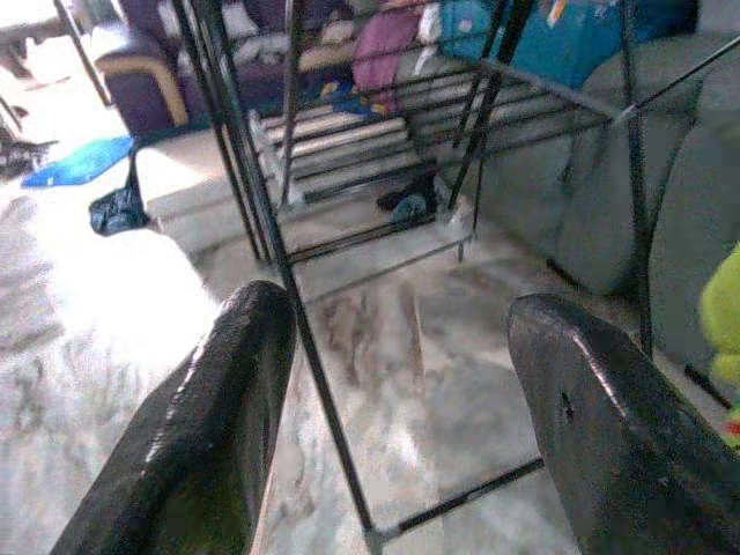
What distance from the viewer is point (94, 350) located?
1.102 meters

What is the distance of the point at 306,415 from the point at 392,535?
11.35 inches

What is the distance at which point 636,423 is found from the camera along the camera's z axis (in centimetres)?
5.9

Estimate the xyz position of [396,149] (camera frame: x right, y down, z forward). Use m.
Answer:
(0.040, -0.196, 0.721)

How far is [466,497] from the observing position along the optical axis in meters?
0.738

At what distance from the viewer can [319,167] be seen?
2.217 feet

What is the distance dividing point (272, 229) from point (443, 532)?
1.793ft

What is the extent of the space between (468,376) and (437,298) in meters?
0.229

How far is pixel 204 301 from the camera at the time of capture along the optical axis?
1.193 metres

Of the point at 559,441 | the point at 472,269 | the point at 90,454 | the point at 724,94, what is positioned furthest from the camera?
the point at 472,269

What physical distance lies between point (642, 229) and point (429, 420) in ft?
1.606

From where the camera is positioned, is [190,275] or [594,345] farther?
[190,275]

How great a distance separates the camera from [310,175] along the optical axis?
0.627m

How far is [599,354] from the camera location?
6.9 centimetres

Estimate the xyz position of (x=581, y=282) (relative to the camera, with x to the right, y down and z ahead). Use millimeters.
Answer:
(476, 13, 1048)

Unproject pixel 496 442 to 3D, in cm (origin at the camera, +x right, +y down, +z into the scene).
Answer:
(22.7, 29.7, 83.5)

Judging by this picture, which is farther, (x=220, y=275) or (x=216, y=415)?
(x=220, y=275)

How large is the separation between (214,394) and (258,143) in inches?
28.48

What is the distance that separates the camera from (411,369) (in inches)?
38.25

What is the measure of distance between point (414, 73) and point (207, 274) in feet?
2.691

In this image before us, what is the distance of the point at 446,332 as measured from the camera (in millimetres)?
1034

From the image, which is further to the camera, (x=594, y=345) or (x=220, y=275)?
(x=220, y=275)

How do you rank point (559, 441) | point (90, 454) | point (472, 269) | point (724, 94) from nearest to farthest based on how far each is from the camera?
point (559, 441)
point (724, 94)
point (90, 454)
point (472, 269)
